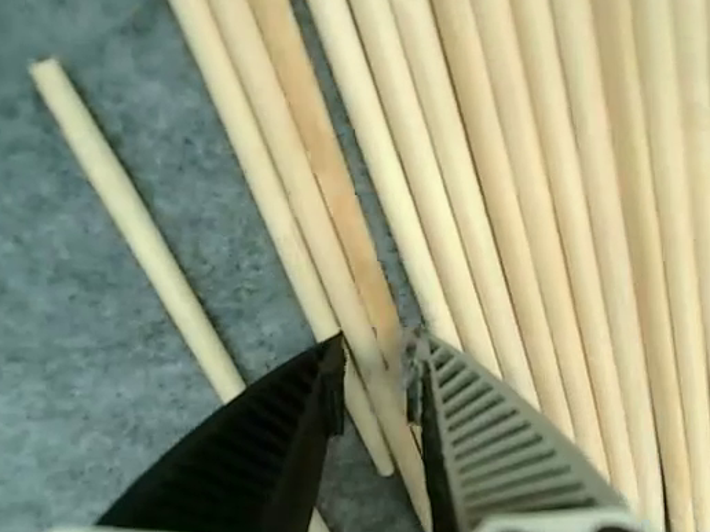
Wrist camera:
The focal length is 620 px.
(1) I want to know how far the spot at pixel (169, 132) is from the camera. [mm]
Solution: approximately 100 millimeters
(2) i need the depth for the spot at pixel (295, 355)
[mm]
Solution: approximately 125 millimeters
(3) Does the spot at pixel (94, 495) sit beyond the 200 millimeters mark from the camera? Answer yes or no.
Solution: no
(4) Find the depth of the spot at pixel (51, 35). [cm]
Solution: approximately 9.2 centimeters
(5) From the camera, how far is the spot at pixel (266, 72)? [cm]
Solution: approximately 9.4 centimeters
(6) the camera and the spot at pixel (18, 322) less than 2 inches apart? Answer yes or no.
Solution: no
